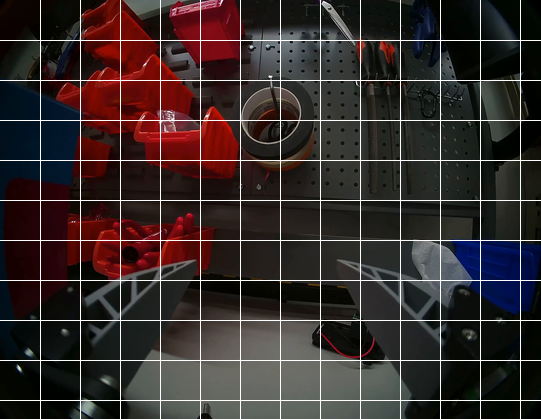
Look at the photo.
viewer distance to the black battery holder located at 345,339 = 267 mm
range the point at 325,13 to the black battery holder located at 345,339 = 633 mm
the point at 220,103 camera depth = 406 mm
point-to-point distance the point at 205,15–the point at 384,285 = 434 mm
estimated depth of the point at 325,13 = 385 mm
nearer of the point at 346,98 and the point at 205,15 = the point at 205,15
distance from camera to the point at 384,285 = 71 mm
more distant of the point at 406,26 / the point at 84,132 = the point at 84,132
